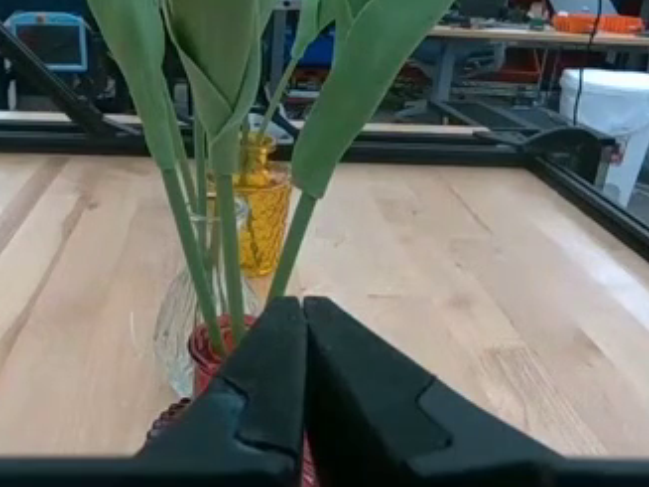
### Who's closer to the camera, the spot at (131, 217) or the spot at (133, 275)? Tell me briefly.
Pretty sure it's the spot at (133, 275).

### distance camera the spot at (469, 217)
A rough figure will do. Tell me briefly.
It's 63 cm away.

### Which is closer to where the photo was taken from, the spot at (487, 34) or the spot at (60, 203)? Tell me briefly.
The spot at (60, 203) is closer to the camera.

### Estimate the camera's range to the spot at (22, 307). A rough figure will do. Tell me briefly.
It's 42 cm away.

